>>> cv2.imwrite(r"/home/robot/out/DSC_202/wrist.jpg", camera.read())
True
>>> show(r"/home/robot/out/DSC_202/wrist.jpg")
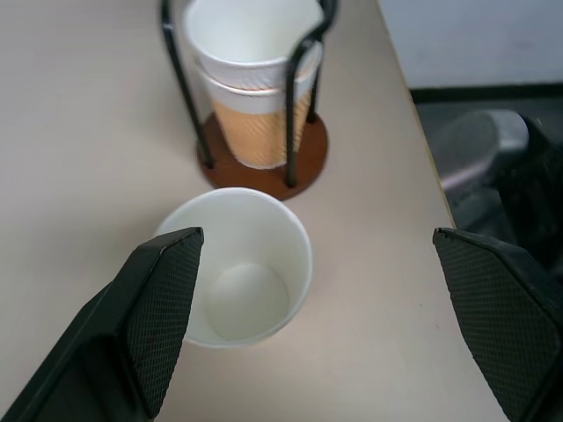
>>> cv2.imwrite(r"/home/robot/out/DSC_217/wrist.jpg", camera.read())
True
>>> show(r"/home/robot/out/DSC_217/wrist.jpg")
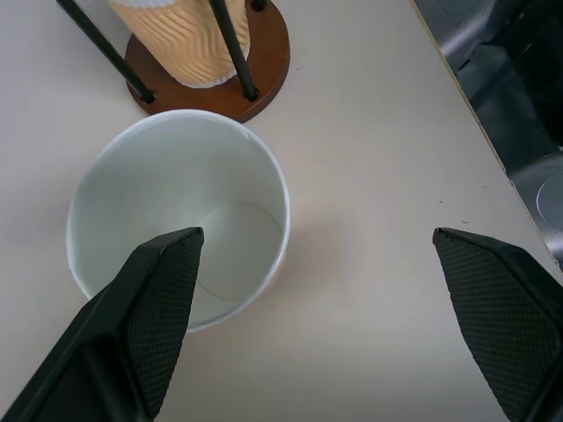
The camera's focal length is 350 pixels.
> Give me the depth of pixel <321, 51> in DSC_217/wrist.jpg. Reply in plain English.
It's 8.6 in away.
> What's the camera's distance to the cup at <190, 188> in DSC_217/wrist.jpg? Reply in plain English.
Somewhere near 6.5 in.
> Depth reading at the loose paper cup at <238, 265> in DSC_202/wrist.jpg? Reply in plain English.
Somewhere near 9.0 in.
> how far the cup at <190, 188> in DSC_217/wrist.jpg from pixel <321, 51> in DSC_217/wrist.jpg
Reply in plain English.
5.0 in
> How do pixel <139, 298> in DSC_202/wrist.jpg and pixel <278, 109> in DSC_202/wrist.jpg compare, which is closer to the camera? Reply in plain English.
pixel <139, 298> in DSC_202/wrist.jpg
